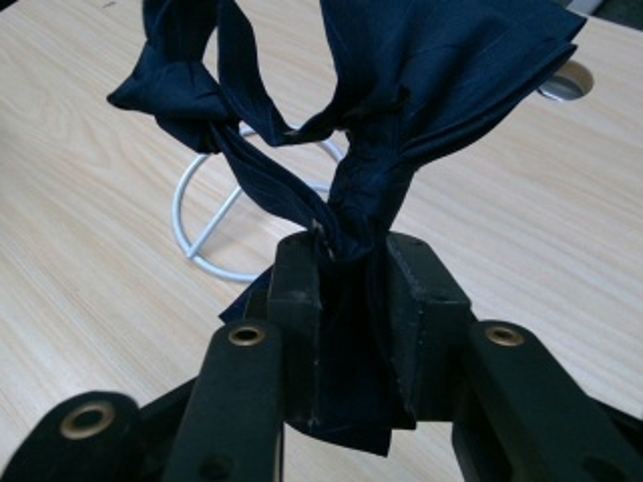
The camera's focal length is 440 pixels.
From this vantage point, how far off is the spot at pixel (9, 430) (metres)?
0.264 metres
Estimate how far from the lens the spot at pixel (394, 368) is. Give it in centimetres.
9.0 centimetres
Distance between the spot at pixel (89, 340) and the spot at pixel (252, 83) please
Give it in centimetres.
25.3 centimetres
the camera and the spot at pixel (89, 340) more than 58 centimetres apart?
No
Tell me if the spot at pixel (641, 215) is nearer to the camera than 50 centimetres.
Yes
